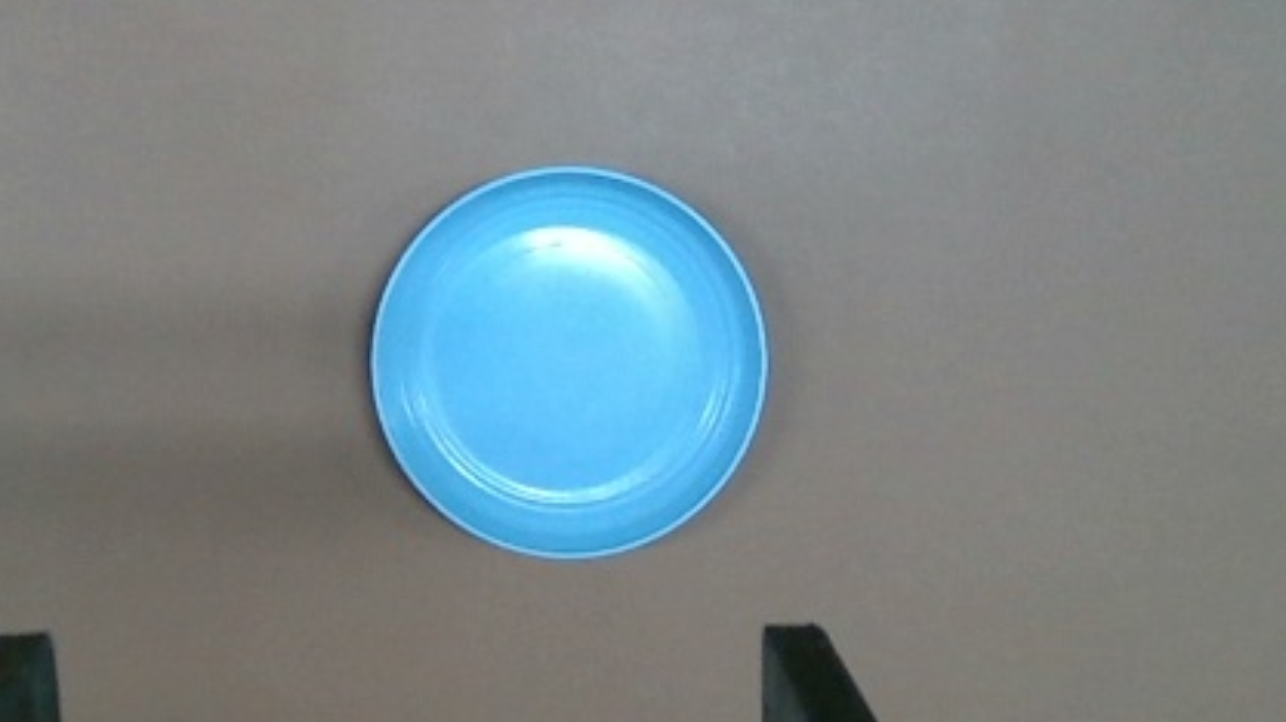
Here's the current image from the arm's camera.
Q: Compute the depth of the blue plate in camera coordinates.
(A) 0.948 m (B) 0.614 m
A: (B)
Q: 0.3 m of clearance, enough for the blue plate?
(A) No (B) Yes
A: (B)
